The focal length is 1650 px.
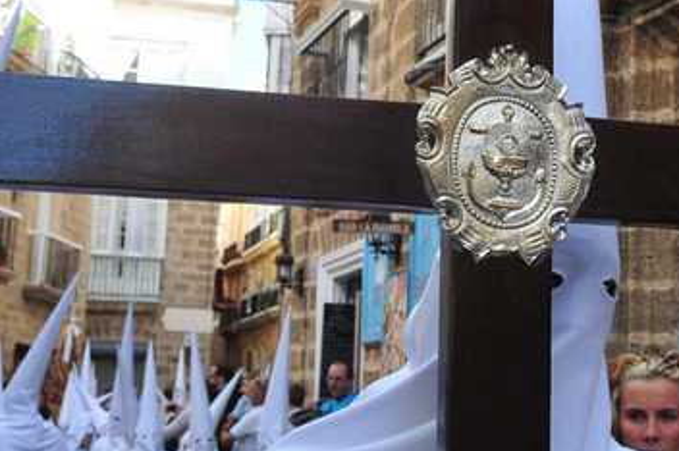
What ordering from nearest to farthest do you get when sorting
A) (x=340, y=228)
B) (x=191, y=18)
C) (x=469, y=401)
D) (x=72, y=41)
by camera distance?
(x=469, y=401), (x=340, y=228), (x=72, y=41), (x=191, y=18)

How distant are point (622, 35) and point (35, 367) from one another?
3.69 meters

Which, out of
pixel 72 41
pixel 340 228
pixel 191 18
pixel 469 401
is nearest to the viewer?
pixel 469 401

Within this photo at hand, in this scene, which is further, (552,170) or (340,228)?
(340,228)

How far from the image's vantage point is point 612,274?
2.17 metres

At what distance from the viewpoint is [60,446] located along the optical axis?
9.66 meters

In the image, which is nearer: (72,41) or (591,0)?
(591,0)

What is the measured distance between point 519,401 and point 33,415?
7.70 metres

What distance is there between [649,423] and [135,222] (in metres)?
32.2

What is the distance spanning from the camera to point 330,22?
53.4 ft

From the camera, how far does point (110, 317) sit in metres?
35.3

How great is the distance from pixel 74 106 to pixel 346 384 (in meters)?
10.4

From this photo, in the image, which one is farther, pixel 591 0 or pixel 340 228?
pixel 340 228

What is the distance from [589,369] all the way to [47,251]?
27.1 meters

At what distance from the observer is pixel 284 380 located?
38.8 ft

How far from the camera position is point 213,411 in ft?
43.2

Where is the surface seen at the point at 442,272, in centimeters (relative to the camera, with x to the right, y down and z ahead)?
(13, 6, 200)

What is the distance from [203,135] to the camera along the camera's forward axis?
1.99 meters

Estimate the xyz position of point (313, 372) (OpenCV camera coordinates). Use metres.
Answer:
(-0.26, 1.49, 16.87)

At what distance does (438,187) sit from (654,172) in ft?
1.05

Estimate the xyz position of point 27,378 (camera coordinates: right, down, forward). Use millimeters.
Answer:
(-1677, 825, 9174)

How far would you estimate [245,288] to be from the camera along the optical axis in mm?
31500

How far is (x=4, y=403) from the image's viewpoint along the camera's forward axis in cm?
927
